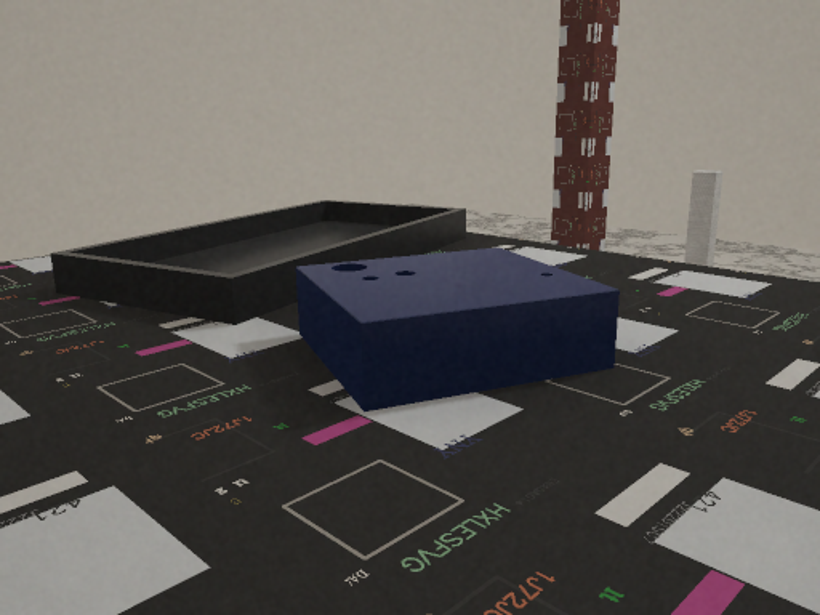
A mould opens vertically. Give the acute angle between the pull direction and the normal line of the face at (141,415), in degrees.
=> 0
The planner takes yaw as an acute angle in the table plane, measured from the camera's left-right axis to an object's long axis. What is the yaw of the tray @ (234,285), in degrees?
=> 60
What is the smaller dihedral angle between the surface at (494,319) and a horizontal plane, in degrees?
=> 90
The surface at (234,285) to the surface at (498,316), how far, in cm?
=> 19.2
